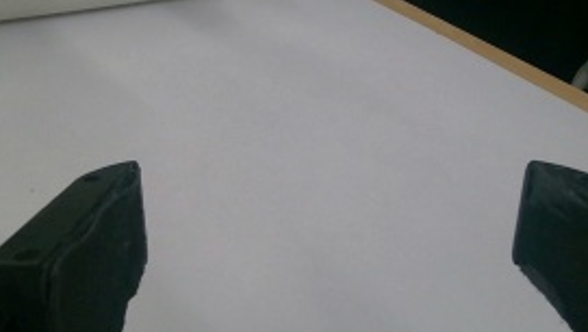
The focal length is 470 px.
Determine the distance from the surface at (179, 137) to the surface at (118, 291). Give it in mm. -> Around 183 mm.
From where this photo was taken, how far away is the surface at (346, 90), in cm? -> Approximately 33.7 cm.
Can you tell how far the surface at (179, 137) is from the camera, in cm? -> Depth: 25.8 cm.
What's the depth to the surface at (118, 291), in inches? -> Its depth is about 3.2 in.
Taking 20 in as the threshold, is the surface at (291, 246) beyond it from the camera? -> No
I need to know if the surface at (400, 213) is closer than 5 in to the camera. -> No
